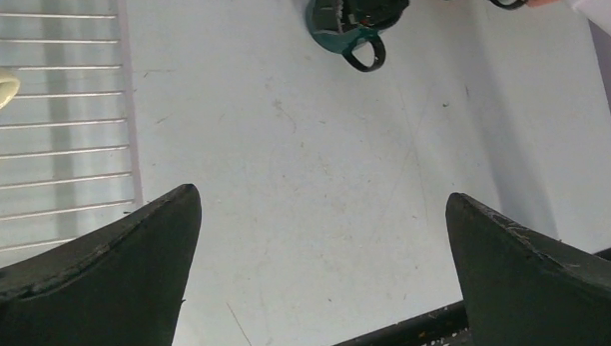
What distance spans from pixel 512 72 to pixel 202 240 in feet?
1.661

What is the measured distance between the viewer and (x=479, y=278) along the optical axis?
112 mm

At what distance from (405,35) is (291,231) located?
11.83 inches

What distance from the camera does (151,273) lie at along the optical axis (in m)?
0.116

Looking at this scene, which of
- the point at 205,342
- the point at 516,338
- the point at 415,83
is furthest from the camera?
the point at 415,83

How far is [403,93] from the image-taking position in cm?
54.4

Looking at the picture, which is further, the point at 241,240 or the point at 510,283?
the point at 241,240

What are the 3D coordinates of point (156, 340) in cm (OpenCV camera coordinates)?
(-4.0, 4.5, 12.0)

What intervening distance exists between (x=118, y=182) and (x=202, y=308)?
0.143 metres

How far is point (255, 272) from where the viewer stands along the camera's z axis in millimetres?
445

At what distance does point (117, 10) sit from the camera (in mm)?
423

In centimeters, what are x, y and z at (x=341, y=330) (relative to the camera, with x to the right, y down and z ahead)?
(4.0, 17.1, 47.4)

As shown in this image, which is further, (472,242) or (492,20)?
(492,20)

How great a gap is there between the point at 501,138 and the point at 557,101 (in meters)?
0.147

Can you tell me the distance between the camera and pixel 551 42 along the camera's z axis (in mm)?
669

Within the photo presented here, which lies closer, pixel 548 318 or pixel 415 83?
pixel 548 318

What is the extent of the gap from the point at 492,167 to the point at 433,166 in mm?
104

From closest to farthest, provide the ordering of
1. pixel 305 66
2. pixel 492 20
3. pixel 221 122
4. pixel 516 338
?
1. pixel 516 338
2. pixel 221 122
3. pixel 305 66
4. pixel 492 20

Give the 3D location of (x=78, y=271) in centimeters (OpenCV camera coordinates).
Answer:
(-4.4, 1.9, 8.5)

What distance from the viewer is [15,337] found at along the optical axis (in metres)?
0.070

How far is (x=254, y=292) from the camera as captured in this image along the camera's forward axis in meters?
0.443

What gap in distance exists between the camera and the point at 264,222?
0.455m

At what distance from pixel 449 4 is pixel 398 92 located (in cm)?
17.2
